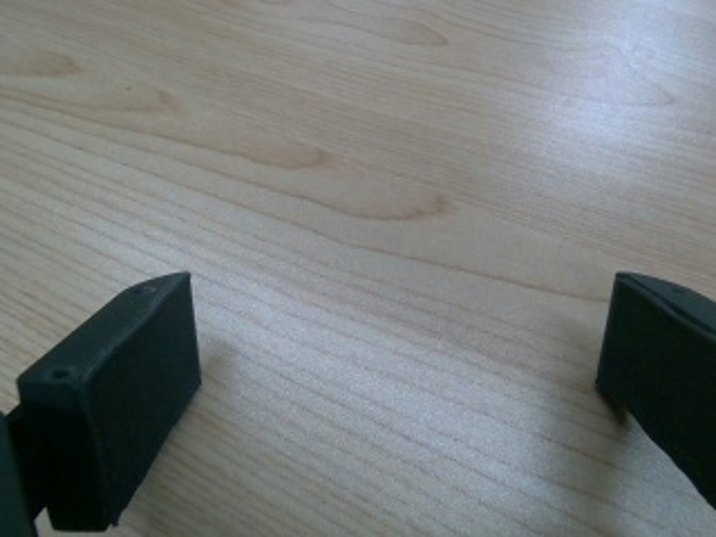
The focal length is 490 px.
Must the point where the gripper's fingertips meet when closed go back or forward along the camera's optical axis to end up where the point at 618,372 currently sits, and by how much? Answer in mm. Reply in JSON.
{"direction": "back", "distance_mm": 29}

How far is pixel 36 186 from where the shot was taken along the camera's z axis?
12.5 centimetres

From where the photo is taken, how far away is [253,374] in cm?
10.3

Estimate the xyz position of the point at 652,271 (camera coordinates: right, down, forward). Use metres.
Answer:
(0.069, 0.001, 0.113)

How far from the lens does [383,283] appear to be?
11.2cm

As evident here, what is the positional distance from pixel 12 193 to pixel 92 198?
2.1 centimetres

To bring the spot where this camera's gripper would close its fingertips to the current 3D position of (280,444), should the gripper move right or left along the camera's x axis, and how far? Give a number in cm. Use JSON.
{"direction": "left", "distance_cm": 2.4}

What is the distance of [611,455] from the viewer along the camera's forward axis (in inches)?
3.73

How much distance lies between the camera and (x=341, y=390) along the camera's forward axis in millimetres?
101

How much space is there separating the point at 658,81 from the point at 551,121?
3.8cm

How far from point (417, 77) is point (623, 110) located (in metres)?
0.06

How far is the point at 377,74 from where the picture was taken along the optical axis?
144 millimetres

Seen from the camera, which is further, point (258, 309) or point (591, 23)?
point (591, 23)

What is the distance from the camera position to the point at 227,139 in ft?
0.43

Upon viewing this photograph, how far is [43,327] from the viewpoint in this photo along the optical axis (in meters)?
0.11

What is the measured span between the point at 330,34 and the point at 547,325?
0.11 meters

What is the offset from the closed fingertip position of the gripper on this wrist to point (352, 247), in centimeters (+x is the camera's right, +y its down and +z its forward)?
(-1.0, -1.2, 0.5)

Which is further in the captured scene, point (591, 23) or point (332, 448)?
point (591, 23)

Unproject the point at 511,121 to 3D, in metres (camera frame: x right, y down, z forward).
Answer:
(0.043, -0.041, 0.135)

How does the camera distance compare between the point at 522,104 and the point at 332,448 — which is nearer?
the point at 332,448

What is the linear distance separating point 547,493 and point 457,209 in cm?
6.6

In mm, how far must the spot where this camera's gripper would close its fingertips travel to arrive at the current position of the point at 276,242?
32

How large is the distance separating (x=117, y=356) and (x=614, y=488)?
0.09 m

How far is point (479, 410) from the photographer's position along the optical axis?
99 millimetres

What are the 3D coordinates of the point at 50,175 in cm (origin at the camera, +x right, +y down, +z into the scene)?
(-8.1, -2.4, 12.7)
